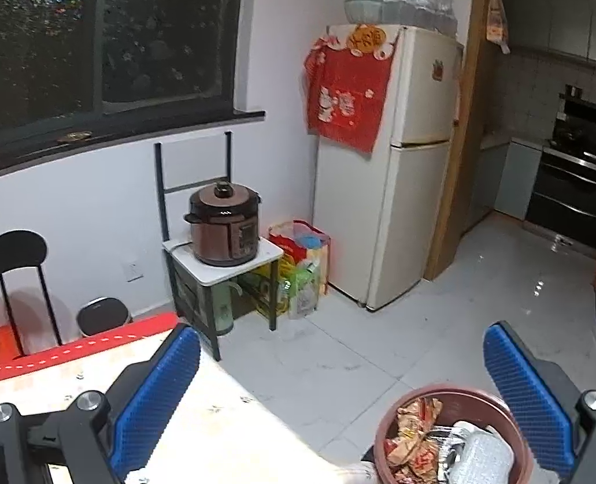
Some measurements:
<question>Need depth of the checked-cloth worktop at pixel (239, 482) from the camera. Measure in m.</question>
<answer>0.360 meters.</answer>
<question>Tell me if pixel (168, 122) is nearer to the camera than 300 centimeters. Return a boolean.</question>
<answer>True</answer>
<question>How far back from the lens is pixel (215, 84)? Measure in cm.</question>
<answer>153.2 centimeters.</answer>
